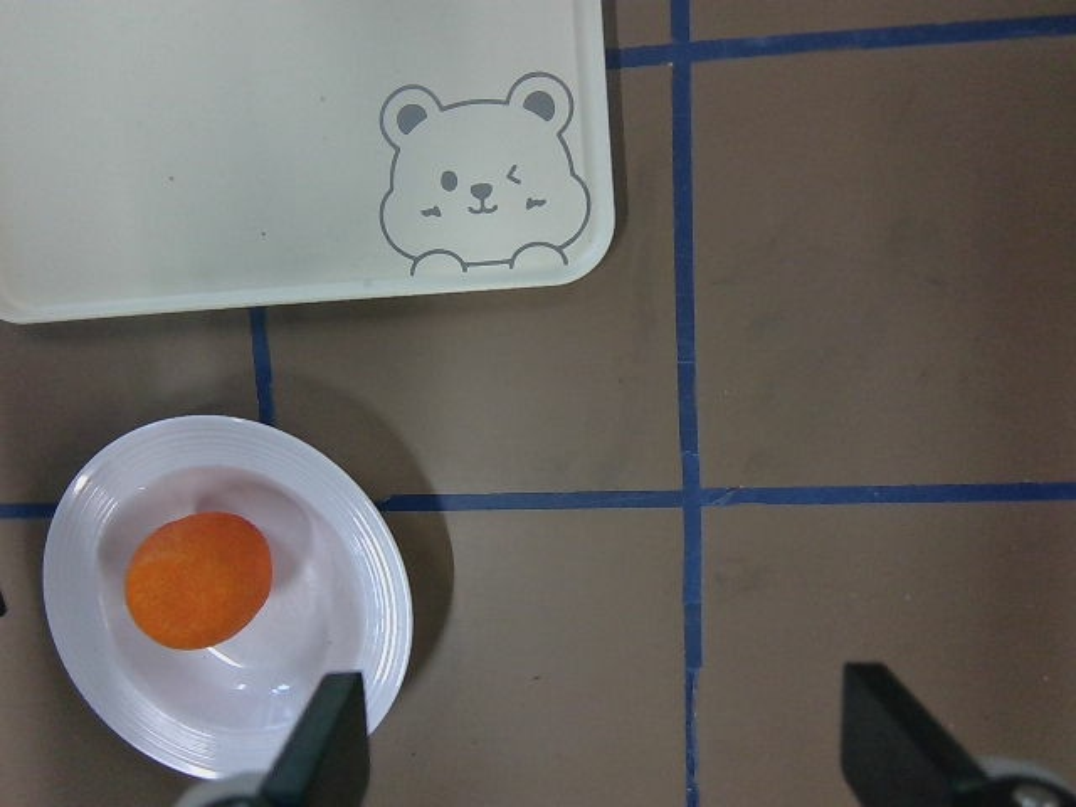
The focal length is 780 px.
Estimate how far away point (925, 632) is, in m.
0.442
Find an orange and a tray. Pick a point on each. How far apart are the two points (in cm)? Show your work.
Orange: at (199, 575), depth: about 41.1 cm
Tray: at (207, 152), depth: about 44.2 cm
Offset in the image plane: about 23.3 cm
Depth offset = 44.2 - 41.1 = 3.1 cm
Distance = sqrt(offset in the image plane^2 + depth offset^2) = sqrt(23.3^2 + 3.1^2) = 23.5 cm
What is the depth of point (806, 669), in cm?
45.4
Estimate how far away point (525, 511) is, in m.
0.458
